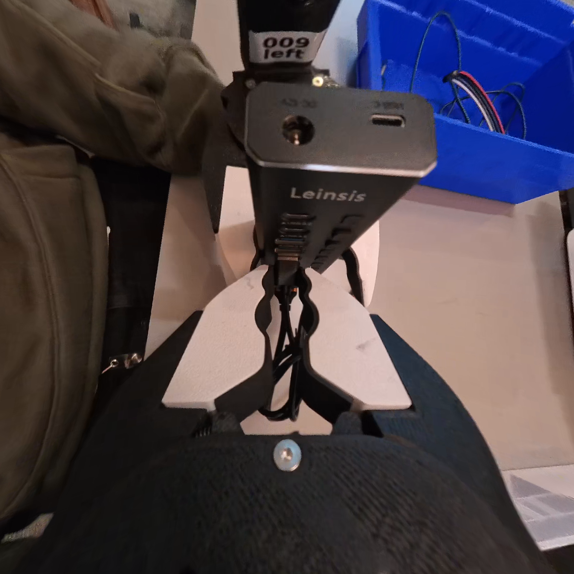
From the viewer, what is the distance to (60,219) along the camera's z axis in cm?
18.4

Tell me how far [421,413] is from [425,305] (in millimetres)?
273

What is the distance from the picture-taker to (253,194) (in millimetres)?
76

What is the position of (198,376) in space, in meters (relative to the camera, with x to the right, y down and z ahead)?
(-0.026, 0.026, 0.070)

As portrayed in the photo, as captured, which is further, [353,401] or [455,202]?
[455,202]

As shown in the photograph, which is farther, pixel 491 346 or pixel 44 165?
pixel 491 346

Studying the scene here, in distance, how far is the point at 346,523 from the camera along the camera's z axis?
4.1 cm

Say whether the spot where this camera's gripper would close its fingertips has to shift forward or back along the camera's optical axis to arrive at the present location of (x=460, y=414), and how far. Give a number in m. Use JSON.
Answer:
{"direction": "back", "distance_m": 0.083}

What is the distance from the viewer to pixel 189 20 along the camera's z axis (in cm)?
108.7

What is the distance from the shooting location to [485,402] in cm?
29.8

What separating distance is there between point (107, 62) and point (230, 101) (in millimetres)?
112

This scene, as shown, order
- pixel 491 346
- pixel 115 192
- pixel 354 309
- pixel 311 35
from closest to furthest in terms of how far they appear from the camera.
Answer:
1. pixel 354 309
2. pixel 311 35
3. pixel 115 192
4. pixel 491 346

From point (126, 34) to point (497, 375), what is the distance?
19.88 inches

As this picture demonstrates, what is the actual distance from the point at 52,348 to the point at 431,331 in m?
0.363

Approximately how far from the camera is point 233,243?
0.141m

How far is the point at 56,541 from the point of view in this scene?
0.042 meters

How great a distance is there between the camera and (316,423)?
24.3 cm

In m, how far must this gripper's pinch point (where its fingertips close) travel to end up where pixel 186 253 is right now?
0.137

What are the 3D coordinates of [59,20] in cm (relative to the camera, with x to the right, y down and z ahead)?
(-15.7, -18.4, 16.6)

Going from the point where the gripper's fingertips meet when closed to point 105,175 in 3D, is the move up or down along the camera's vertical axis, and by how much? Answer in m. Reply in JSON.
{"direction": "up", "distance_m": 0.108}

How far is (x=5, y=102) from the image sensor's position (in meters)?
0.182

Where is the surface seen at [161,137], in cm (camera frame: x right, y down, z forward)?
(-10.3, -12.2, 19.8)

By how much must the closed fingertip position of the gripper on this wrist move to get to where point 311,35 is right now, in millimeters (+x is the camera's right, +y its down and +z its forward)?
(12, -115, -27)

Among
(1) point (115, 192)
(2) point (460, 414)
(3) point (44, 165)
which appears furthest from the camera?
(1) point (115, 192)

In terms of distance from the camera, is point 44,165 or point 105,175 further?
point 105,175

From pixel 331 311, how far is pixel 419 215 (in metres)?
0.290

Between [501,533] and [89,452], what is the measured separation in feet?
0.270
